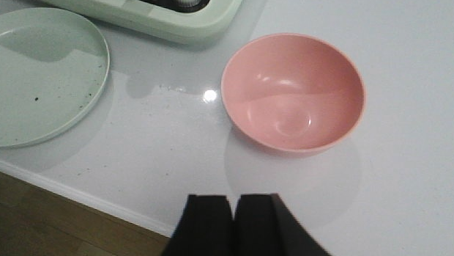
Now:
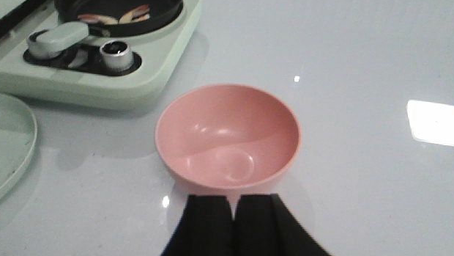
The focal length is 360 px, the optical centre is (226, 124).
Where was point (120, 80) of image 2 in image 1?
[189, 17]
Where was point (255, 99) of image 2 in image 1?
[322, 53]
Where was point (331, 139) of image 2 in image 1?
[391, 99]
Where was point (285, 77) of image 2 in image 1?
[354, 20]
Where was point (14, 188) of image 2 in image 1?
[91, 111]
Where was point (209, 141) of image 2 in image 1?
[268, 88]
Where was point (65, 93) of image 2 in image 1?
[136, 23]
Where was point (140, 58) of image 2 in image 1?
out of view
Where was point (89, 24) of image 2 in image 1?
out of view
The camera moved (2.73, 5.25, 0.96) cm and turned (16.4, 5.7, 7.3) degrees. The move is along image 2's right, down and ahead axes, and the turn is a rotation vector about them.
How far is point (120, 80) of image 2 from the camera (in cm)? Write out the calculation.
In image 1: (189, 17)
Lens distortion: small
Without the rotation = (189, 17) rotated by (-16.4, -5.7, -7.3) degrees = (148, 130)
Parallax in y = 130 - 80 = 50 px
Pixels from centre = 130 - 124 = 6 px
Depth = (focal length × move down - pixels from centre × move ahead) / parallax = (360 × 5.25 - 6 × 0.96) / 50 = (1890 - 5.76) / 50 = 1884.24 / 50 = 37.7 cm
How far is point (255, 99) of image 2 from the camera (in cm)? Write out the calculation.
In image 1: (322, 53)
Lens distortion: small
Without the rotation = (322, 53) rotated by (-16.4, -5.7, -7.3) degrees = (280, 148)
Parallax in y = 148 - 99 = 49 px
Pixels from centre = 148 - 124 = 24 px
Depth = (focal length × move down - pixels from centre × move ahead) / parallax = (360 × 5.25 - 24 × 0.96) / 49 = (1890 - 23.04) / 49 = 1866.96 / 49 = 38.1 cm
